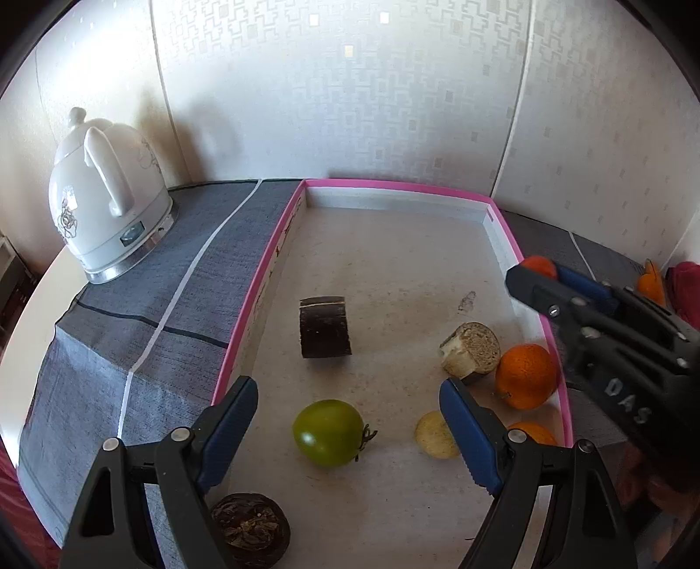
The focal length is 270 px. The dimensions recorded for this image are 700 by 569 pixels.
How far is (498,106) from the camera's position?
0.565 feet

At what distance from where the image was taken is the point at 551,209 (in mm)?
239

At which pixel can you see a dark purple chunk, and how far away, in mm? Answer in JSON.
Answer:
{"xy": [325, 328], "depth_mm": 135}

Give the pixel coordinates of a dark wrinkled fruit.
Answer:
(252,532)

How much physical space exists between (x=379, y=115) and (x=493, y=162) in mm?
128

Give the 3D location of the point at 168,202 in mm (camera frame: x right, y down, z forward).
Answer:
(-218, -124, 255)

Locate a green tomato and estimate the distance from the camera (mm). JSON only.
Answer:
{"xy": [328, 431], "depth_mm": 107}

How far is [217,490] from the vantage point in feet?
0.350

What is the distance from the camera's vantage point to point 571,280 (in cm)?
11.6

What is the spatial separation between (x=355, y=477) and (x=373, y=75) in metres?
0.308

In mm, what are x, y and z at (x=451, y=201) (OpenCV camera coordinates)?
(100, -100, 232)

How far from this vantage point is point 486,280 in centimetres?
19.7

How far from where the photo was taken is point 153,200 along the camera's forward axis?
0.726 feet

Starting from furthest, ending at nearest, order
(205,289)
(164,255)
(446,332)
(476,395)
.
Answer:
(164,255)
(205,289)
(446,332)
(476,395)

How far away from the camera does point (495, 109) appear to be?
0.577 feet

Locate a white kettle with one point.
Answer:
(105,197)

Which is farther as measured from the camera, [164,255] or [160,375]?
[164,255]

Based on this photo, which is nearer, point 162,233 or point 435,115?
point 435,115

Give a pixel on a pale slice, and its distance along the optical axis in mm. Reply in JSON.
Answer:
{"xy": [433, 436], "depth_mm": 113}

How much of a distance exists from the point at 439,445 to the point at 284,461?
0.080 metres

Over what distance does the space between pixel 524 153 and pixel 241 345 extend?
1.017 ft

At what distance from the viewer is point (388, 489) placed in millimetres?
113
